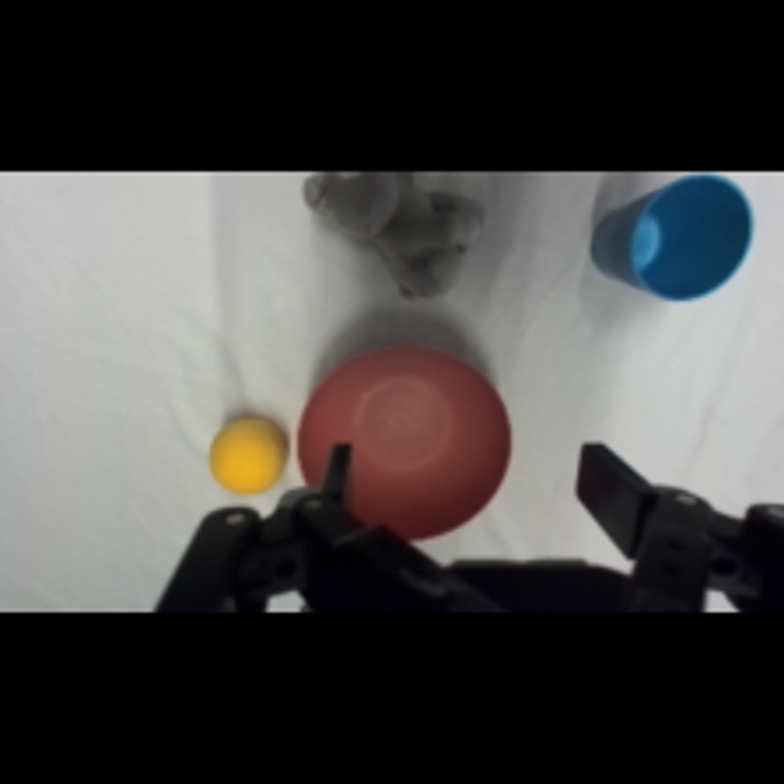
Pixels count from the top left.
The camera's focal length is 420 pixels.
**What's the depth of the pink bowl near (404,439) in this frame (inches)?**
About 16 inches.

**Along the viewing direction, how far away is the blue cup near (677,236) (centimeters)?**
About 34 centimeters.

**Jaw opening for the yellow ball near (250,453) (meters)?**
About 0.06 meters.

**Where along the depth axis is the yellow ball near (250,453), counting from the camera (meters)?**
About 0.36 meters.

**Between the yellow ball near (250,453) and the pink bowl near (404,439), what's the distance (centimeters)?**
About 14 centimeters.

